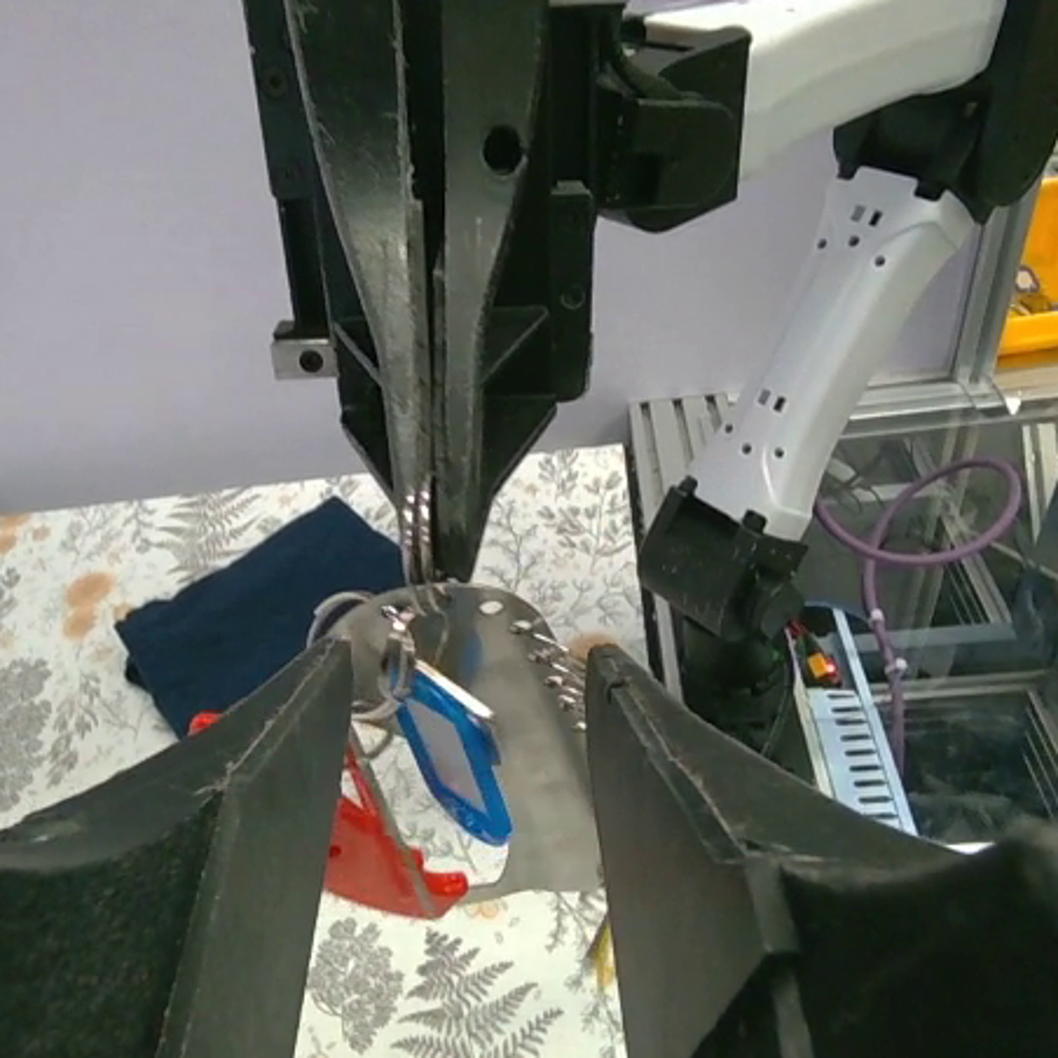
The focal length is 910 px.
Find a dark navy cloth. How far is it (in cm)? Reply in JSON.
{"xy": [204, 647], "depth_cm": 68.1}
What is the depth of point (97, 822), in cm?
7.6
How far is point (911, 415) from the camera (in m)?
0.777
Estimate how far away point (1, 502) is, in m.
0.959
